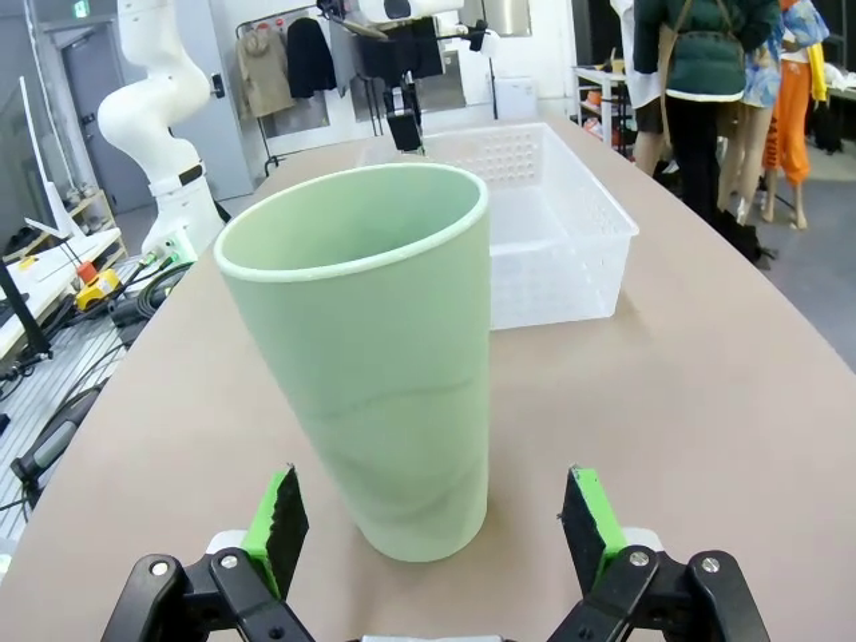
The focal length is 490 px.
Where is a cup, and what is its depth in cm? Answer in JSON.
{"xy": [389, 363], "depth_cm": 13.0}
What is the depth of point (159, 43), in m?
0.645
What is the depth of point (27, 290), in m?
0.864
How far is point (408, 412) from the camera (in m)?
0.144
